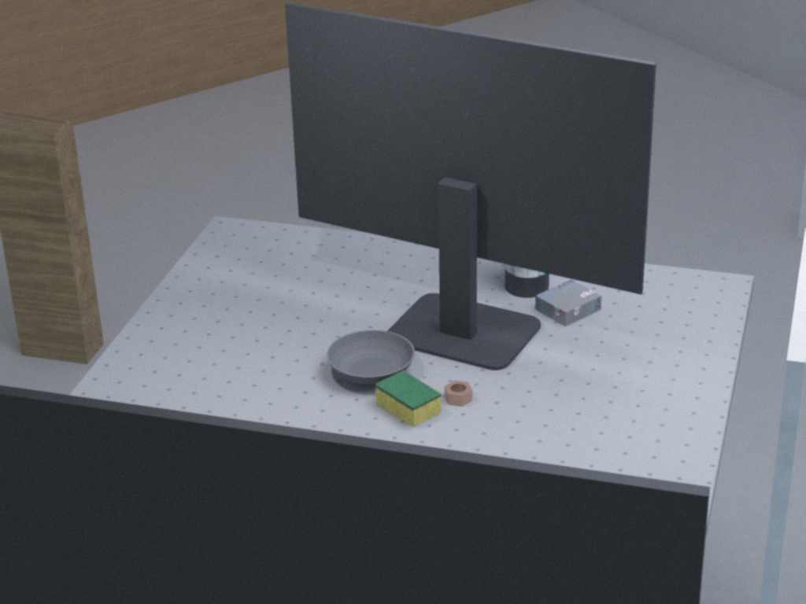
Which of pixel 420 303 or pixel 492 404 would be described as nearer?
pixel 492 404

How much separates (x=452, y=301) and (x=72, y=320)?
1.829 meters

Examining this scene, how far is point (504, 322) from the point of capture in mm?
2663

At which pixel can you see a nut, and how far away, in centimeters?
[458,393], 246.8 centimeters

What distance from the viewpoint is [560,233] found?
247.3 centimetres

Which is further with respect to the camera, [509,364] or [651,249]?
[651,249]

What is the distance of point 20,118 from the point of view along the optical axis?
157.21 inches

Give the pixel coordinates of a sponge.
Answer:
(408, 398)

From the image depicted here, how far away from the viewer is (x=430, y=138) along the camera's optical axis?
2504 mm

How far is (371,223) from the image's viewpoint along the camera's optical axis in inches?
103.84

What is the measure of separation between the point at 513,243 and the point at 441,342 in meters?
0.212

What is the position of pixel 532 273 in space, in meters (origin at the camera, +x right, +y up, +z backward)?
(0.217, 0.048, -2.726)

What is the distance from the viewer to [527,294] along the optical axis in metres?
2.746

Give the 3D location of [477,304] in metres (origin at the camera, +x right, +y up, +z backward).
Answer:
(0.124, -0.005, -2.715)

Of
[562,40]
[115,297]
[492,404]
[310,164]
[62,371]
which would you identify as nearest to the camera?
[492,404]

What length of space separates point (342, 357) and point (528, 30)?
12.670ft

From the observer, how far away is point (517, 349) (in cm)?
259.1

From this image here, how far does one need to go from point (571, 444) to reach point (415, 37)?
2.132ft

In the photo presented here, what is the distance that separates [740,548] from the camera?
3532mm
